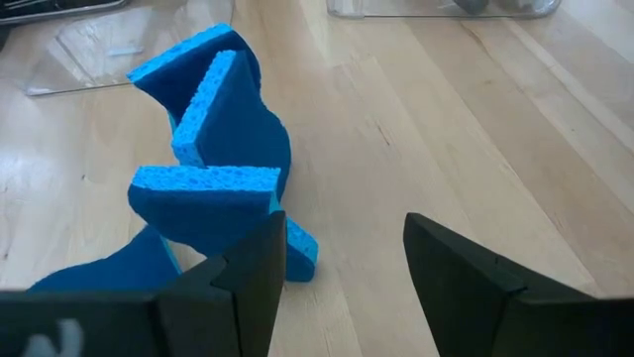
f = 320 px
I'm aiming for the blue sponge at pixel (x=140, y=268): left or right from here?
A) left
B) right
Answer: A
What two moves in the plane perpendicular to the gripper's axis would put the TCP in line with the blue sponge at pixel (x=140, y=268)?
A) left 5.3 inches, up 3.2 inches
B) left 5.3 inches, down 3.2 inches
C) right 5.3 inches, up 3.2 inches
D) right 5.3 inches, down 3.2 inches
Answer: B
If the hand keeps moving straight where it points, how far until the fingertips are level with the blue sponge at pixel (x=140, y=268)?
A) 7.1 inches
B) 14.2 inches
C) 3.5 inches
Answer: C
